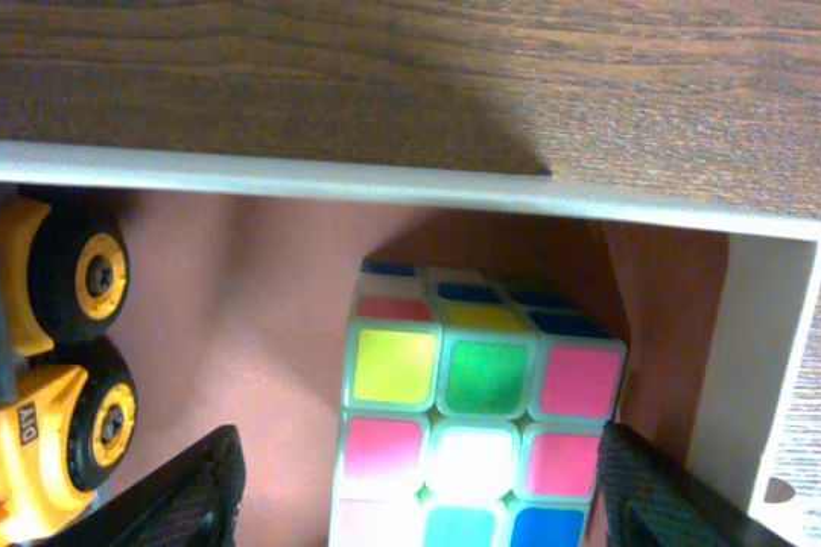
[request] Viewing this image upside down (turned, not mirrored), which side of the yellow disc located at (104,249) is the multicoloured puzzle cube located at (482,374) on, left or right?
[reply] left
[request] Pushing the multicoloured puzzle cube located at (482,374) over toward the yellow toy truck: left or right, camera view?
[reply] left
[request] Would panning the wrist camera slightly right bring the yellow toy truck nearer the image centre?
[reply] no
